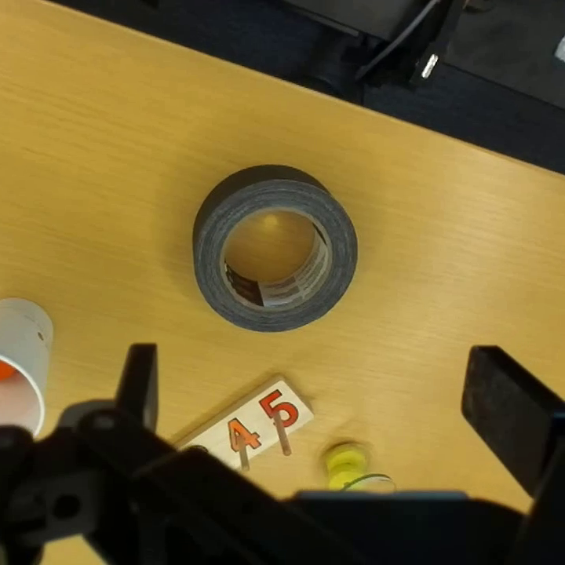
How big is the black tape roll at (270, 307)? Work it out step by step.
Real span ≈ 12.6 cm
Edges: (270, 164), (279, 331)
Span in the image = √((279 - 270)² + (331 - 164)²) = 167 px
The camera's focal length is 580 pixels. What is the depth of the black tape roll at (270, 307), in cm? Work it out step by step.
Distance = focal length × real span / span in the image = 580 × 12.6 / 167 = 43.8 cm
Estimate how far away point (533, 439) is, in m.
0.128
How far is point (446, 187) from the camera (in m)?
0.455
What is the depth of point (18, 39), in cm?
39.9
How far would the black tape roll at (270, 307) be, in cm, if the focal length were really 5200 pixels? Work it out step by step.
Distance = focal length × real span / span in the image = 5200 × 12.6 / 167 = 392.3 cm
